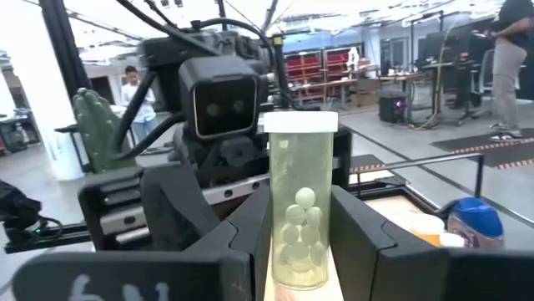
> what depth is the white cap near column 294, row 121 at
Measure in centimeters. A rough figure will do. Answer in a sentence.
The white cap near column 294, row 121 is at a depth of 10 centimeters.
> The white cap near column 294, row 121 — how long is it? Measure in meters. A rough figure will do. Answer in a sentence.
At its longest, the white cap near column 294, row 121 measures roughly 0.03 meters.
